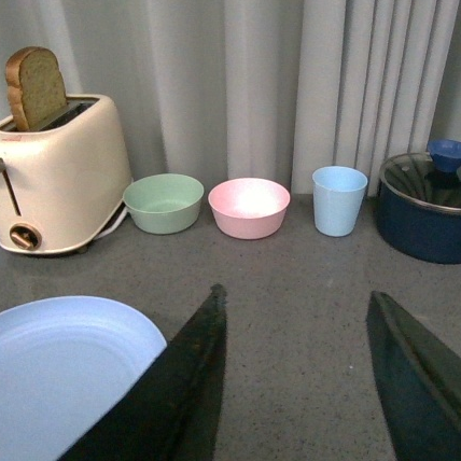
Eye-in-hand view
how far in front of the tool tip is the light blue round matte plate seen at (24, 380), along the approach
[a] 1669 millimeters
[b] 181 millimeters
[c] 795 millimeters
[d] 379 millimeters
[b]
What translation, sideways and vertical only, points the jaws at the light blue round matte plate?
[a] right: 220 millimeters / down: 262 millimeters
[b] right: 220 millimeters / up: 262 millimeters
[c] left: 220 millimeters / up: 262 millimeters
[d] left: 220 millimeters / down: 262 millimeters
[d]
